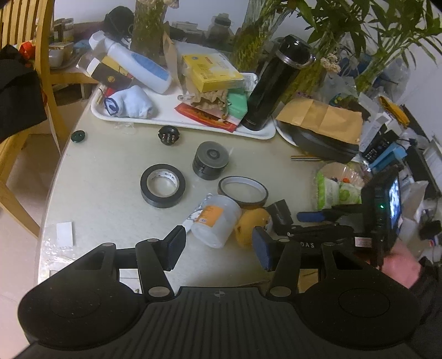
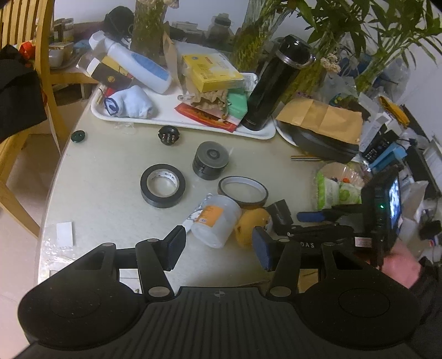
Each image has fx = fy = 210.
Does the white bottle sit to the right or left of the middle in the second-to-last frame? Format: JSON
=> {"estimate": "left"}
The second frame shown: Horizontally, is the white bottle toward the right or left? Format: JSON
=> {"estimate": "left"}
